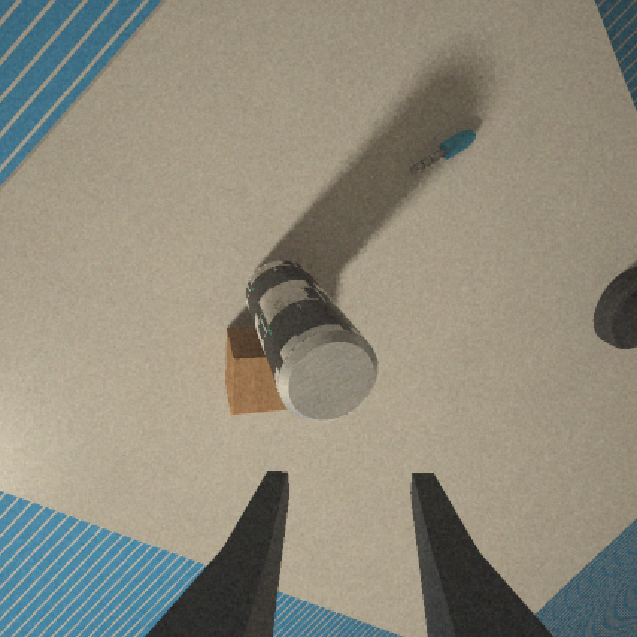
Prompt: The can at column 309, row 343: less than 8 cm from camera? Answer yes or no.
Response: no

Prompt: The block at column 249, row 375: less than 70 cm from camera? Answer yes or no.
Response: yes

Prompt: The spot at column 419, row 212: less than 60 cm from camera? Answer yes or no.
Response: yes

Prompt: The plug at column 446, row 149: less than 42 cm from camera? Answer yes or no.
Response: yes

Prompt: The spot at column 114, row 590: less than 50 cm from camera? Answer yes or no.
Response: no

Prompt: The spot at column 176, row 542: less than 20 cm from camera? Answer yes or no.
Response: no

